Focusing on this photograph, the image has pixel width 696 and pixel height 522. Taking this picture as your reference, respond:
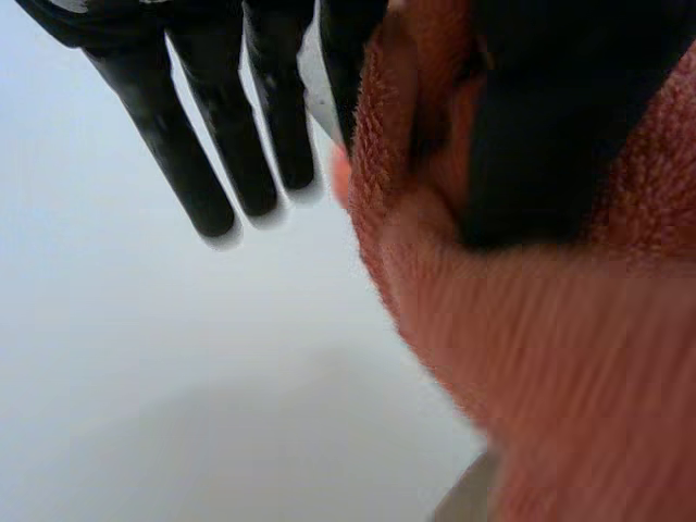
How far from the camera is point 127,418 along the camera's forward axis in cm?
47.1

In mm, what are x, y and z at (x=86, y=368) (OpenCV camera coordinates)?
(-293, 115, 472)

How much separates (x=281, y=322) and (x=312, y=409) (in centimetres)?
11.2

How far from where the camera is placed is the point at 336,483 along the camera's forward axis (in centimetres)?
50.2

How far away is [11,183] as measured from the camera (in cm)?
49.3

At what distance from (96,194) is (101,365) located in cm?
20.6

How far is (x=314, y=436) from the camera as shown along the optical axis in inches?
20.08

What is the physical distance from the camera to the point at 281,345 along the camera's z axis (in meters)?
0.527

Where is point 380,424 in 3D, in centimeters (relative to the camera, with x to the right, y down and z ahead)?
(3.9, 19.9, 52.9)

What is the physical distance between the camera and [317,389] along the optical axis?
52.4cm

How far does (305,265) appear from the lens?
555 mm

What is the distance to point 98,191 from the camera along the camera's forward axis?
0.518 m

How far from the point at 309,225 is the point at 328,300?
0.103 metres

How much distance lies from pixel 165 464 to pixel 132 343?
0.141 meters

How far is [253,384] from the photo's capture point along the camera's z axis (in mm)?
510

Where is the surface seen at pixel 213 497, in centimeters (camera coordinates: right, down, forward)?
(-15.1, 26.0, 47.2)

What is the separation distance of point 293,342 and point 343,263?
12.0 cm

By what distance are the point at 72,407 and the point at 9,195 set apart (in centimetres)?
25.5
